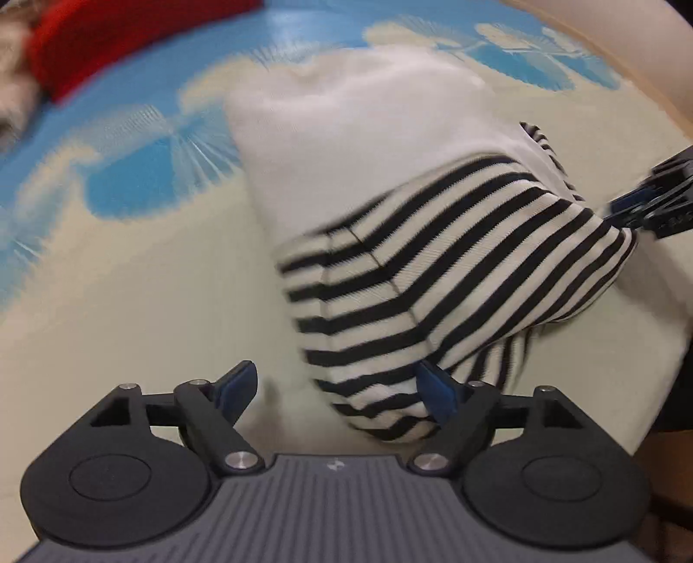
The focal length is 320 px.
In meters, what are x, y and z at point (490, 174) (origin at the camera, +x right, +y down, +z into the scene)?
(0.080, -0.062, 0.150)

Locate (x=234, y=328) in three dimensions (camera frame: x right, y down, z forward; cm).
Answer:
(-6.6, 2.4, 19.1)

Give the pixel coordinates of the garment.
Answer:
[389, 208]

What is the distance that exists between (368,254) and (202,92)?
367 millimetres

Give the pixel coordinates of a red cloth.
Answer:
(108,39)

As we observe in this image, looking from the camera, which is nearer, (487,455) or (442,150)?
(487,455)

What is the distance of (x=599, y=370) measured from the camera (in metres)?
0.174

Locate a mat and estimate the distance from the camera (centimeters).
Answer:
[143,268], 21.2 centimeters

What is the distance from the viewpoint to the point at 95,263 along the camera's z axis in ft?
0.705

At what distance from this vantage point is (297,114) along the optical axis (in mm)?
169

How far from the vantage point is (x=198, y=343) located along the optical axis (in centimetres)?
18.6

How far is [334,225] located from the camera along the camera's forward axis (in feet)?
0.492

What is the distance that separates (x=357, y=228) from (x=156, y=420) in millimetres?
116

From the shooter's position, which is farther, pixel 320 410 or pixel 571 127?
pixel 571 127

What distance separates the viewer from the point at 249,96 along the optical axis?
0.179 m

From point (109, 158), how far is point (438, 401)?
403mm

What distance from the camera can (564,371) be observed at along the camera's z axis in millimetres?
176

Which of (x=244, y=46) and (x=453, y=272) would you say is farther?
(x=244, y=46)

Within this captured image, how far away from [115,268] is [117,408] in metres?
0.184

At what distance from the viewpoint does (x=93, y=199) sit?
9.83 inches
